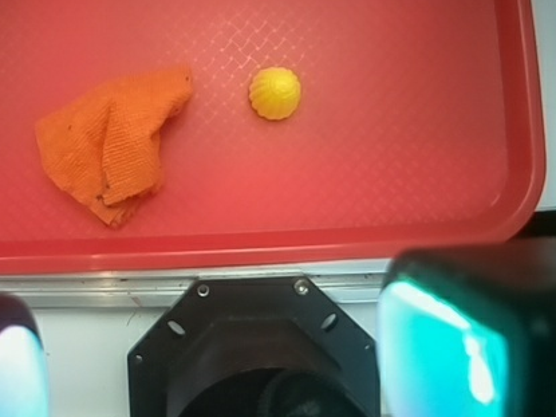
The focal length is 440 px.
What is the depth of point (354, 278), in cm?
29.2
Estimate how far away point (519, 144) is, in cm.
29.2
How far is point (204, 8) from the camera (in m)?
0.298
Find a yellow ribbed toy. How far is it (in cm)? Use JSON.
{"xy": [276, 89], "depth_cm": 28.0}
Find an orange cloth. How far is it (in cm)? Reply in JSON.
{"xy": [99, 142], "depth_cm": 26.9}
